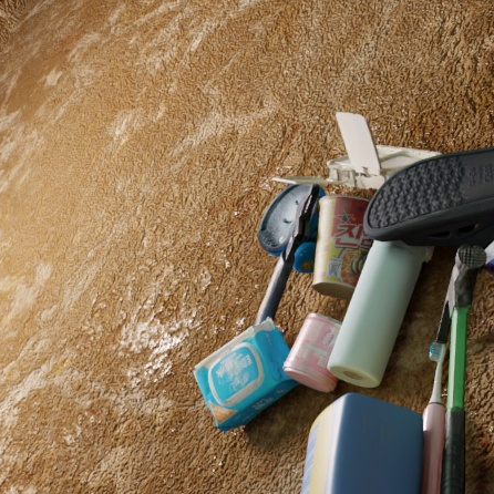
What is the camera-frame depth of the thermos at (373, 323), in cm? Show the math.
Opposite edges: (403, 243), (348, 383)
True span parallel to the image plane ≈ 17.7 cm
Span in the image = √((403 − 348)² + (383 − 243)²) = 150 px
Focal length ≈ 1020 px
Depth = focal length × true span / span in the image = 1020 × 17.7 / 150 = 120.4 cm
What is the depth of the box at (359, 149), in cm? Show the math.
Opposite edges: (272, 179), (439, 152)
True span parallel to the image plane ≈ 21.1 cm
Span in the image = √((439 − 272)² + (179 − 152)²) = 169 px
Depth = focal length × true span / span in the image = 1020 × 21.1 / 169 = 127.3 cm
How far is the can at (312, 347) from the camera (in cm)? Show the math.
Opposite edges: (313, 312), (313, 389)
True span parallel to the image plane ≈ 9.2 cm
Span in the image = 389 − 312 = 77 px
Depth = focal length × true span / span in the image = 1020 × 9.2 / 77 = 121.9 cm
